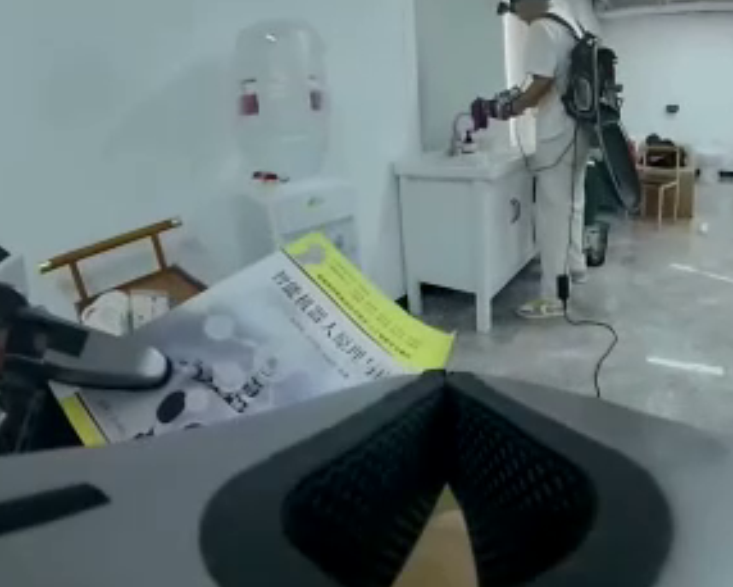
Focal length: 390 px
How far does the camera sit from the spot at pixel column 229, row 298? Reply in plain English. Roughly 0.32 metres from the viewpoint.
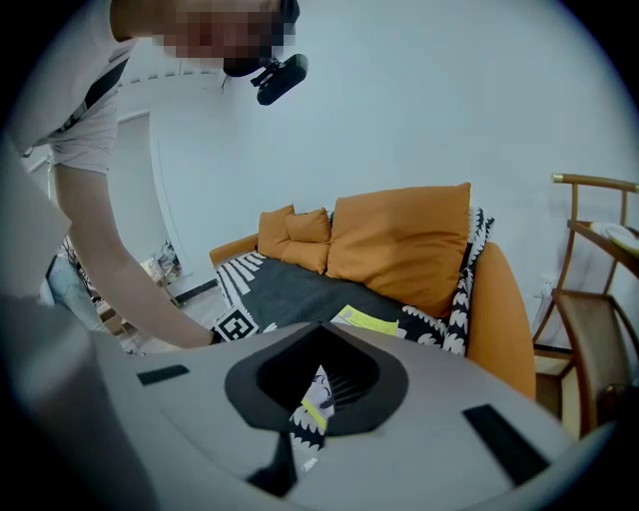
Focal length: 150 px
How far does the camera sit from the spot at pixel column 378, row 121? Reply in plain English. Roughly 0.51 metres from the viewpoint.
